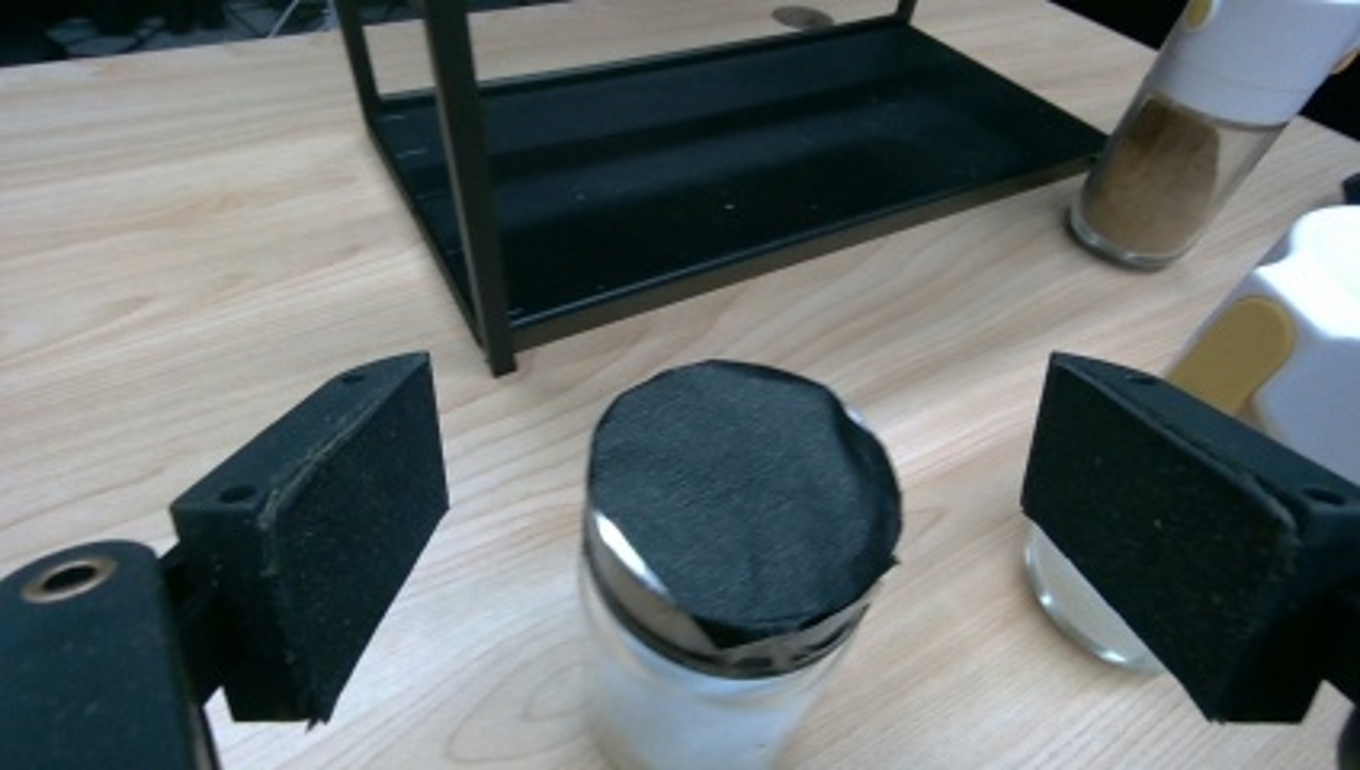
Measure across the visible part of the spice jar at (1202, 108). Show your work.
Physical span ≈ 6.1 cm
Edge pixels: (1153, 66), (1261, 158)
Span in the image = √((1261 - 1153)² + (158 - 66)²) = 142 px
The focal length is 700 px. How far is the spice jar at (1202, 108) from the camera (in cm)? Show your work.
Distance from the camera = focal length · physical span / span in the image = 700 · 6.1 / 142 = 30.1 cm
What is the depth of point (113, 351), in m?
0.263
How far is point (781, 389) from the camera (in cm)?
13.2
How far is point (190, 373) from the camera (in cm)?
25.9
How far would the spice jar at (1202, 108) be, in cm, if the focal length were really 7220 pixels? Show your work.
Distance from the camera = focal length · physical span / span in the image = 7220 · 6.1 / 142 = 310.2 cm
